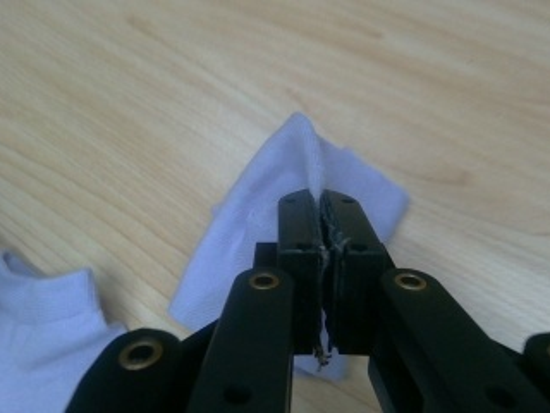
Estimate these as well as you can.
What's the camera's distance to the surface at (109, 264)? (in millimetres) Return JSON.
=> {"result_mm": 166}
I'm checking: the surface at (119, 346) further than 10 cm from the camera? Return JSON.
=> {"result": false}
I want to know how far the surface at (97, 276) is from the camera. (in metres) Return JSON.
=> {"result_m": 0.164}
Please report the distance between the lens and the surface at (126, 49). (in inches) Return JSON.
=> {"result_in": 8.7}
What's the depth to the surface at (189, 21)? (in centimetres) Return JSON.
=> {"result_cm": 22.5}
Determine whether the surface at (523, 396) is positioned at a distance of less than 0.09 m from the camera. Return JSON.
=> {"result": true}
